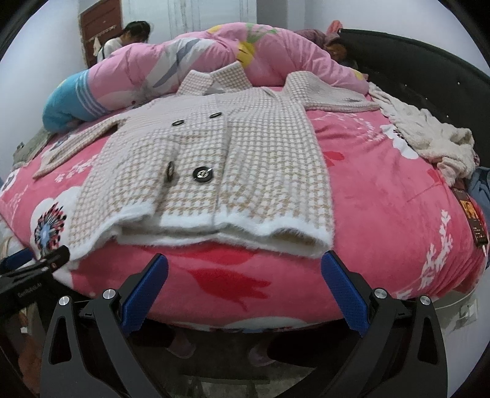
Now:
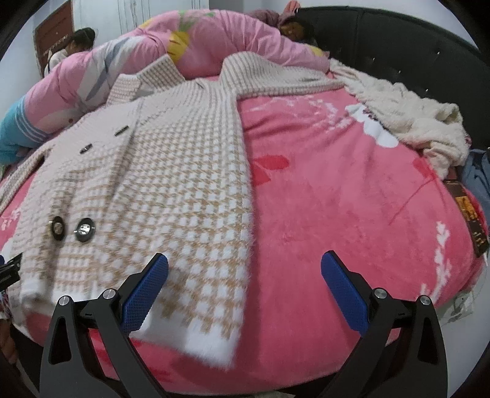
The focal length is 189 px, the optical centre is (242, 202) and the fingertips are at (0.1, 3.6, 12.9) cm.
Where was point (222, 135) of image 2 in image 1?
[302, 133]
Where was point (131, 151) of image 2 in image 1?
[229, 131]
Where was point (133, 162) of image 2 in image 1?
[232, 139]
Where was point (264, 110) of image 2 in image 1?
[323, 120]
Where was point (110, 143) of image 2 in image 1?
[209, 122]
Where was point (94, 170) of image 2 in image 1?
[199, 138]
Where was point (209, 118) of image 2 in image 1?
[287, 120]
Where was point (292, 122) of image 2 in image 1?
[343, 132]
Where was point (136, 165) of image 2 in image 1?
[235, 141]
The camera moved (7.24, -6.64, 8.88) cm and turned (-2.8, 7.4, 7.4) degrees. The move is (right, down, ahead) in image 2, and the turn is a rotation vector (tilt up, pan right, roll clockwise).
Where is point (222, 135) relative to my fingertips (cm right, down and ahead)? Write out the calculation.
Match in image 1: (302, 133)
Lens distortion: too large to triangulate
Depth by eye ≈ 22.3 cm
Right of the camera ≈ -2.5 cm
Down from the camera ≈ -8.4 cm
Offset = (right, down, depth) − fingertips = (-2.5, -8.4, 22.3) − (0.1, 3.6, 12.9) = (-2.6, -12.0, 9.4) cm
Between the fingers? no
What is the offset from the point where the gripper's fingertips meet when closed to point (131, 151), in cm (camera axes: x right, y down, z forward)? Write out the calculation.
Match in image 1: (229, 131)
Lens distortion: too large to triangulate
Depth by eye ≈ 21.7 cm
Right of the camera ≈ -15.1 cm
Down from the camera ≈ -6.9 cm
Offset = (right, down, depth) − fingertips = (-15.1, -6.9, 21.7) − (0.1, 3.6, 12.9) = (-15.2, -10.5, 8.8) cm
Between the fingers? no
